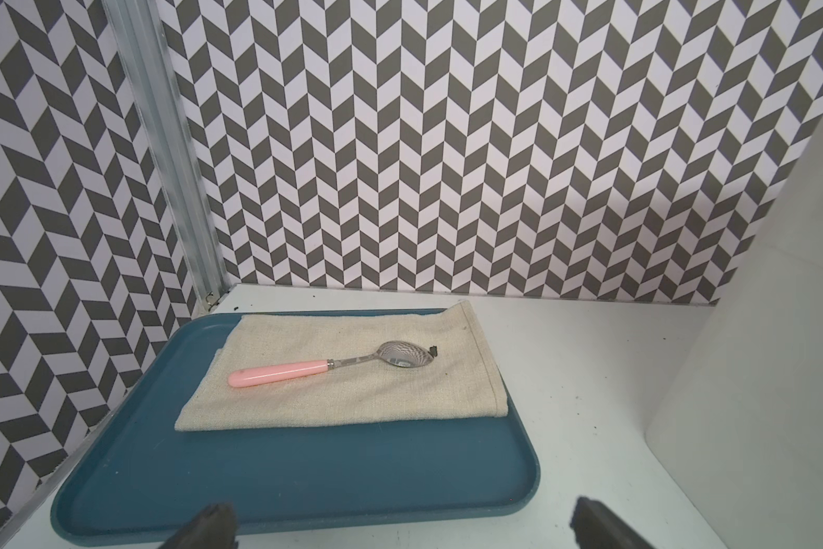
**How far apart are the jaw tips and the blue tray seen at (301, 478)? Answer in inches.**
6.8 inches

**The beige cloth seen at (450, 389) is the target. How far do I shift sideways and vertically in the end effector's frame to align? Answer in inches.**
2.1 inches to the right, 4.0 inches down

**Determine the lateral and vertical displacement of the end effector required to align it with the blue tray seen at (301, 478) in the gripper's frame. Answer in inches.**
2.3 inches to the left, 4.8 inches down

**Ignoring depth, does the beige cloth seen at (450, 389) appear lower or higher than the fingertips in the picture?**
higher

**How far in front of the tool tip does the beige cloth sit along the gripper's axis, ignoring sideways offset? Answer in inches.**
6.8 inches

